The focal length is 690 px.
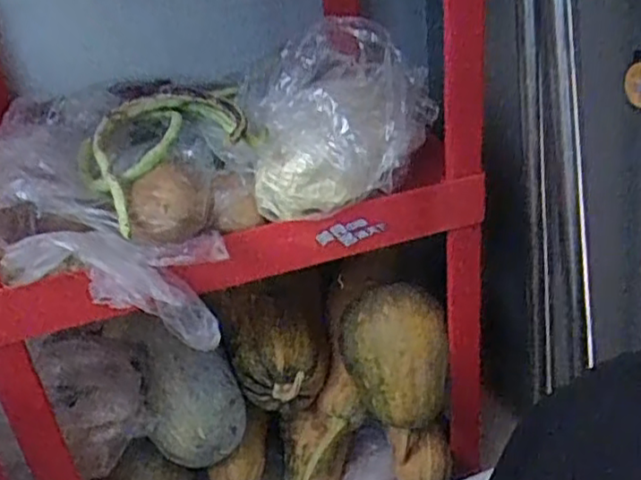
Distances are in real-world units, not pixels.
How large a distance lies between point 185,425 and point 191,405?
24 mm

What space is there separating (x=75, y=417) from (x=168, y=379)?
115 millimetres

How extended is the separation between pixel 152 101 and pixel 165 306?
26.3 centimetres

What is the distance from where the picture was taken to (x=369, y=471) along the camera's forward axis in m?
0.858

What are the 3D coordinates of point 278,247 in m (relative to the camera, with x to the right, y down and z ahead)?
(-0.040, 0.007, 0.665)

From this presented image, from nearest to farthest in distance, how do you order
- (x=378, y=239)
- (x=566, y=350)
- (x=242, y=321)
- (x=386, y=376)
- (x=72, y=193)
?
(x=72, y=193) → (x=378, y=239) → (x=386, y=376) → (x=242, y=321) → (x=566, y=350)

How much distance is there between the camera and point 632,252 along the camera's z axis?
83.9 cm

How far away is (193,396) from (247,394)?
0.071 meters

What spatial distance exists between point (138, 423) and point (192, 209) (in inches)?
11.11

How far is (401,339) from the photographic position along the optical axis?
2.543 feet

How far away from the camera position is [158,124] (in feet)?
2.330

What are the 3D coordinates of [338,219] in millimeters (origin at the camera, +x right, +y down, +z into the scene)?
(18, -20, 676)

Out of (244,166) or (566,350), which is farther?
(566,350)

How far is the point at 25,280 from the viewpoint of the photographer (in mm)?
587

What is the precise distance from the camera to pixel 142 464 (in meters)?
0.785

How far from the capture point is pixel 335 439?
85.0 centimetres

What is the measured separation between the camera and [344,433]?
85.3 cm

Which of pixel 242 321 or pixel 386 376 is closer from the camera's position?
pixel 386 376

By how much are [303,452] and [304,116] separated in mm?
450

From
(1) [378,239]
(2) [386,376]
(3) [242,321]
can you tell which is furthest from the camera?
(3) [242,321]

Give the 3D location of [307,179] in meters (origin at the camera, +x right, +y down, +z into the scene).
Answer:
(-0.012, -0.056, 0.643)

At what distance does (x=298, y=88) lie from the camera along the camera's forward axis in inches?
25.29

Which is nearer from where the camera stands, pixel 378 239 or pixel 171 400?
pixel 378 239
